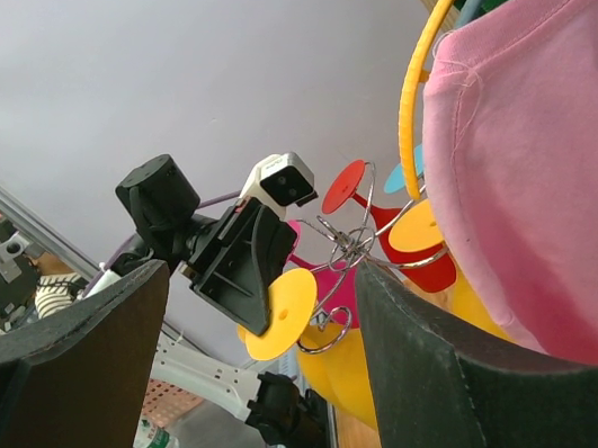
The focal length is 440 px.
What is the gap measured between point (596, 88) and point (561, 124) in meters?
0.020

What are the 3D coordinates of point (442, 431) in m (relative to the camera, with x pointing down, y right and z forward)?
(0.034, 0.024, 0.074)

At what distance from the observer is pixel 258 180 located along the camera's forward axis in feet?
1.373

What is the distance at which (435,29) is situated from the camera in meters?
0.218

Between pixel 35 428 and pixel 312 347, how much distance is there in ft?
1.081

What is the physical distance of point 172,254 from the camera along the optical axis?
1.547 ft

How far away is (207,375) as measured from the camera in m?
0.671

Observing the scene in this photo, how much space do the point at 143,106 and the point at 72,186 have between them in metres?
0.230

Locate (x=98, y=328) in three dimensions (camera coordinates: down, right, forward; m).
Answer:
(0.022, -0.043, 0.091)

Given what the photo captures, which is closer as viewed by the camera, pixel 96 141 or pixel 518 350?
pixel 518 350

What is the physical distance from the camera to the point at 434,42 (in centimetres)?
22.4

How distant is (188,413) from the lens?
110.2 cm

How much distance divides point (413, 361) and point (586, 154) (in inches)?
7.01

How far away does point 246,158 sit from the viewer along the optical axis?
83.8 centimetres

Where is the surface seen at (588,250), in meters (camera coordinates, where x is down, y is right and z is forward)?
(0.013, 0.148, 0.230)

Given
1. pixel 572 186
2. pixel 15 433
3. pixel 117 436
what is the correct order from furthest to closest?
1. pixel 572 186
2. pixel 117 436
3. pixel 15 433

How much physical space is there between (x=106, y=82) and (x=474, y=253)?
29.40 inches

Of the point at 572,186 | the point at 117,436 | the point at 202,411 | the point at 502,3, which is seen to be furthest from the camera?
the point at 202,411

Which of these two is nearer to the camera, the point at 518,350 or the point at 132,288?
the point at 518,350

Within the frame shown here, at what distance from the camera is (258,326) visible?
0.329 m

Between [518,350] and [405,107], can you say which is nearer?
[518,350]

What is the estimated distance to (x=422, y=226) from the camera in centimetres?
34.7

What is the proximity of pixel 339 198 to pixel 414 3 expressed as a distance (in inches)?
16.98
